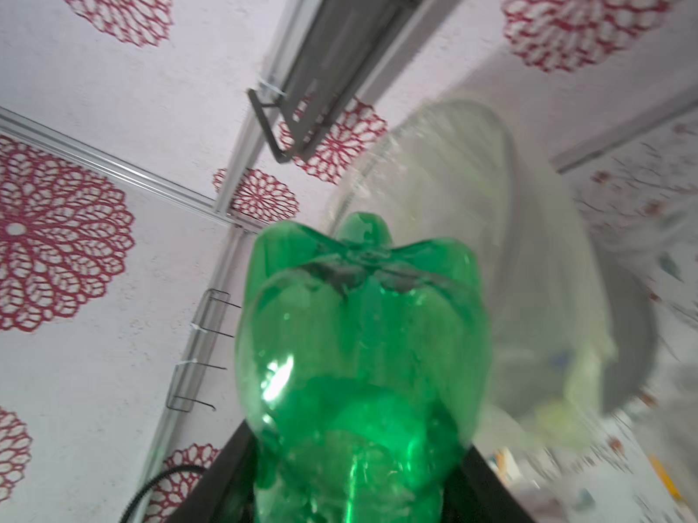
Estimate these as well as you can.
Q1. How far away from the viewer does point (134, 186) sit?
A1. roughly 0.696 m

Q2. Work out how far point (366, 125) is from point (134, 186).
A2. roughly 0.582 m

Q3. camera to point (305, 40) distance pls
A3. roughly 0.349 m

